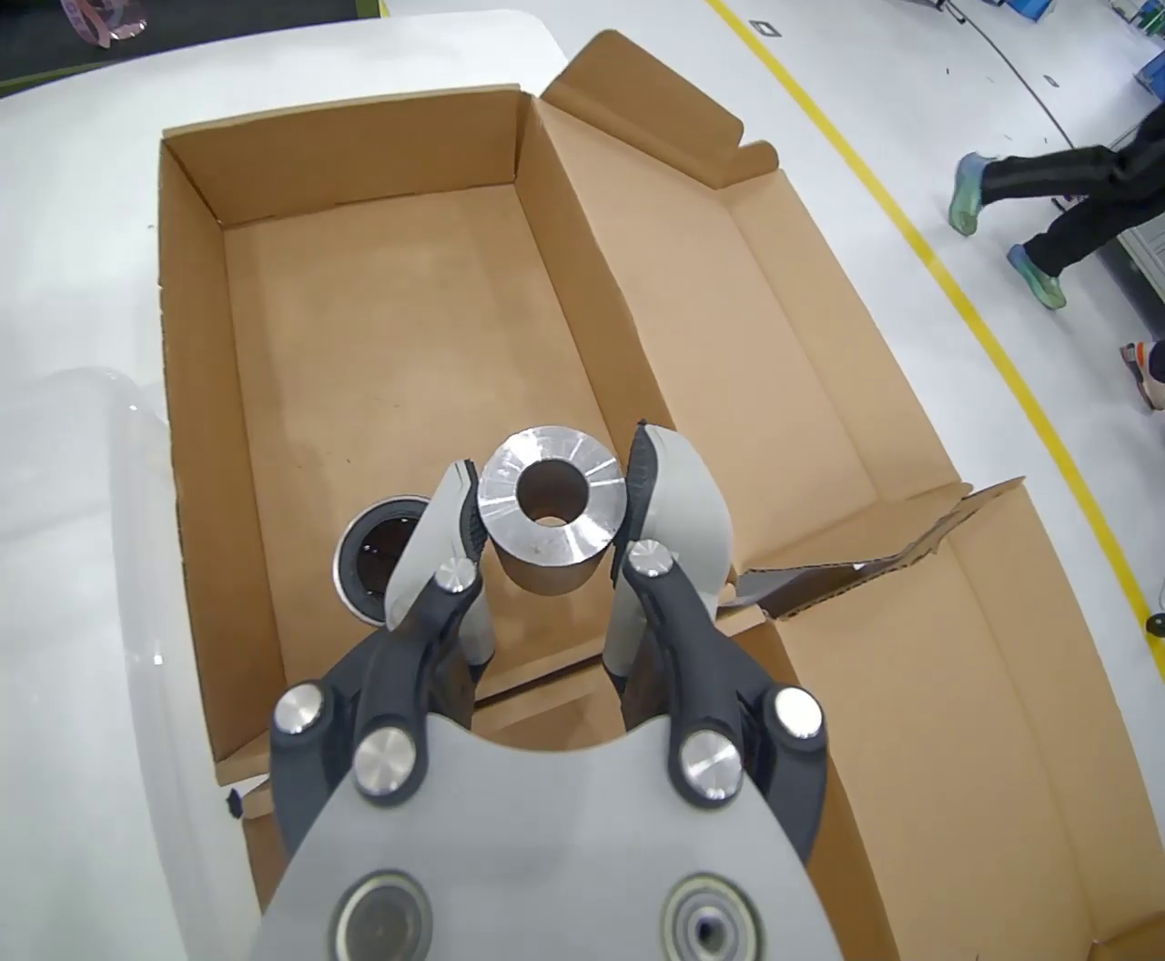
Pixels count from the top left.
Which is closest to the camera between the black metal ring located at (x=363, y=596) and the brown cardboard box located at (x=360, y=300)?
the black metal ring
